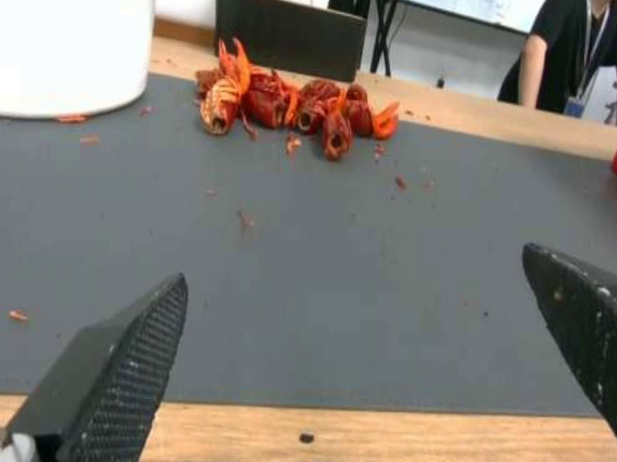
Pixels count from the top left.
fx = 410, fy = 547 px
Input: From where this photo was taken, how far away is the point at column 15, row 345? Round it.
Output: Along the camera's viewing axis, the point at column 15, row 345 is 17 cm out.
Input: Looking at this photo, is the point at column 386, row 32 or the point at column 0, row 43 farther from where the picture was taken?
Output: Comparing the point at column 386, row 32 with the point at column 0, row 43, the object at greater depth is the point at column 386, row 32.
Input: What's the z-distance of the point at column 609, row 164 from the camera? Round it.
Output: The distance from the camera to the point at column 609, row 164 comes out to 59 cm.
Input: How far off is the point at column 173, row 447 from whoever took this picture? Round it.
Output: The distance from the camera to the point at column 173, row 447 is 15 cm.
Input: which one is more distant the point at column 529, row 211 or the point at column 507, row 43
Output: Of the point at column 529, row 211 and the point at column 507, row 43, the more remote from the camera is the point at column 507, row 43.
